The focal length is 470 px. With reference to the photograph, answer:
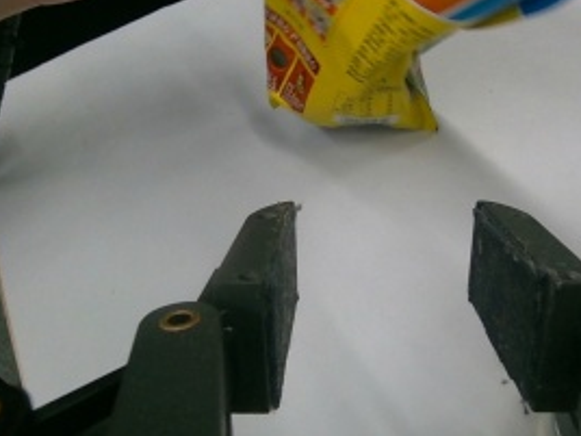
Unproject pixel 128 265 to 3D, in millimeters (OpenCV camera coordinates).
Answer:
(-84, 25, 259)

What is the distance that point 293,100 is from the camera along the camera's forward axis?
24.3 centimetres

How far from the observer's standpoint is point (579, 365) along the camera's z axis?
0.226ft

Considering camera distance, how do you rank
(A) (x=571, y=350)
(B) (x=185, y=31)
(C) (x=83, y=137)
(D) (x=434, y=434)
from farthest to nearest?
(B) (x=185, y=31) > (C) (x=83, y=137) > (D) (x=434, y=434) > (A) (x=571, y=350)

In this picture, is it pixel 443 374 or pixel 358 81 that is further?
pixel 358 81

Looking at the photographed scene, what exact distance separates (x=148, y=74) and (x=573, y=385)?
360 mm

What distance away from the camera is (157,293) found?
0.24 metres

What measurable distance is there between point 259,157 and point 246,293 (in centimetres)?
21.5

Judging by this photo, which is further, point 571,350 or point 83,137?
point 83,137

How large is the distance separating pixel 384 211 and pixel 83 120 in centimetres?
23.4

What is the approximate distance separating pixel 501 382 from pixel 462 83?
18.3 cm

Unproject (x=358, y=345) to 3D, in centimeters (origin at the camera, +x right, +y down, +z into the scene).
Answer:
(2.9, 5.4, 19.6)

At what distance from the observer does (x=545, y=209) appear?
210 millimetres

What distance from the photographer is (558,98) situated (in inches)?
9.84

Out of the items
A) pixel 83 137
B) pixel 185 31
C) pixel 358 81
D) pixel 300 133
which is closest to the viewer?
pixel 358 81

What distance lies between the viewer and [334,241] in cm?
23.2

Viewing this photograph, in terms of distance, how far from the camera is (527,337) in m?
0.07

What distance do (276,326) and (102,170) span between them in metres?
0.26

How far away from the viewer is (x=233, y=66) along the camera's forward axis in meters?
0.35

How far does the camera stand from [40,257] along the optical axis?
27.9cm

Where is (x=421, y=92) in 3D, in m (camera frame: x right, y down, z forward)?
(0.068, -0.066, 0.239)

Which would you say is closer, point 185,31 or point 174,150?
point 174,150

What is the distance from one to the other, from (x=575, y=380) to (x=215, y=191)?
0.741ft
